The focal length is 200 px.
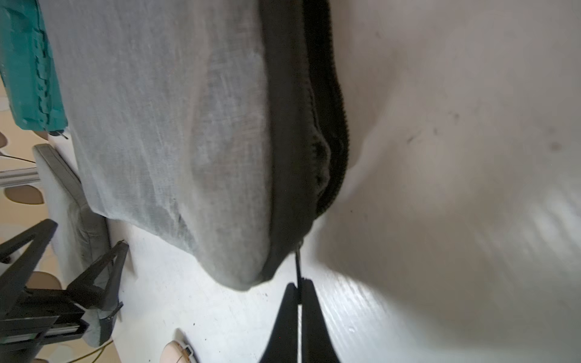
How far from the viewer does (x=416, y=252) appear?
0.273ft

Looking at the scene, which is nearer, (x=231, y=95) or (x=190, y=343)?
(x=231, y=95)

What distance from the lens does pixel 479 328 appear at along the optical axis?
7.6 cm

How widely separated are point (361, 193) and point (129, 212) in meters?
0.178

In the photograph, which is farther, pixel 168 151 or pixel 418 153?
pixel 168 151

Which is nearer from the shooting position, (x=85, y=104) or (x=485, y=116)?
(x=485, y=116)

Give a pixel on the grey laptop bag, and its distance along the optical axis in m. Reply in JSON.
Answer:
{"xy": [157, 110], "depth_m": 0.105}

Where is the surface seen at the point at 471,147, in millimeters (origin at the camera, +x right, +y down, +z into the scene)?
(59, -10, 67)

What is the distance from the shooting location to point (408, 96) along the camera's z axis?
0.073 m

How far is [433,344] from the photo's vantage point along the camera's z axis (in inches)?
3.39

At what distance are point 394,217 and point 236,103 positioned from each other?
0.242ft

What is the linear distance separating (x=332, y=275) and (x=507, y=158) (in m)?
0.082

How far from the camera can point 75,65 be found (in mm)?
164

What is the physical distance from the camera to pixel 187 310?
0.214 m

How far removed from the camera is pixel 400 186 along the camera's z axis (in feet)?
0.266

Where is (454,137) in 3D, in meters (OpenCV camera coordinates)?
(0.055, -0.013, 0.069)

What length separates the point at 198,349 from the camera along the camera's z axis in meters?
0.215
